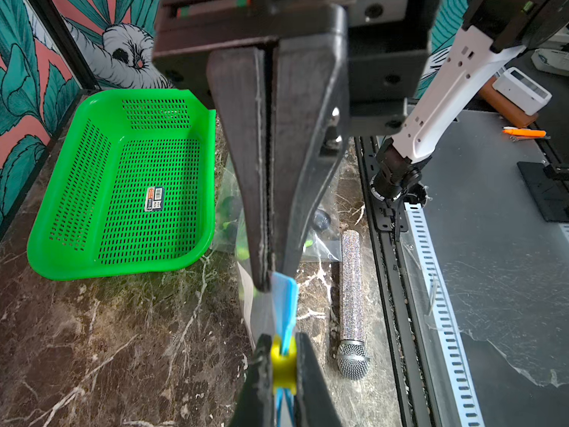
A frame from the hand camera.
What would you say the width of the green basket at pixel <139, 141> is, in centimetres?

26.9 centimetres

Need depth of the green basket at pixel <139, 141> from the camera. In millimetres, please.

602 millimetres

